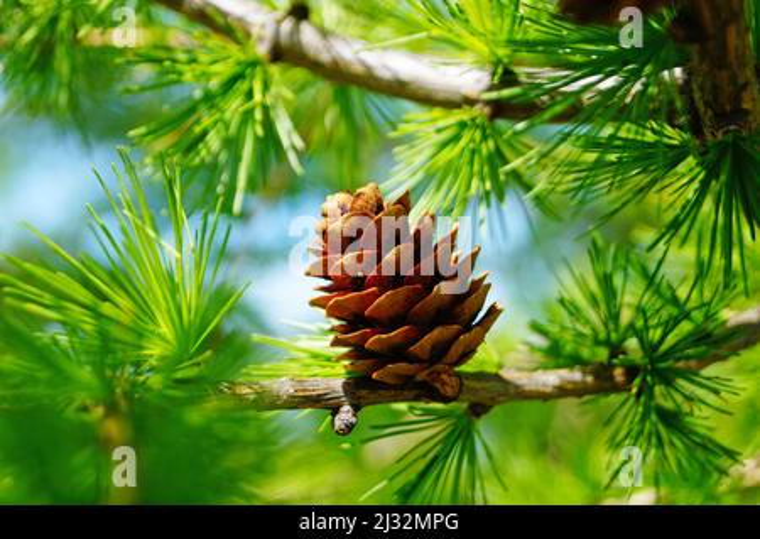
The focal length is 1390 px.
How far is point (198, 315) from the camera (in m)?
0.184
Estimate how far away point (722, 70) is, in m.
0.194
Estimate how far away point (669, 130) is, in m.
0.210
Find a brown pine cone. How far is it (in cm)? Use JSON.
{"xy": [397, 291], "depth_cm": 19.5}
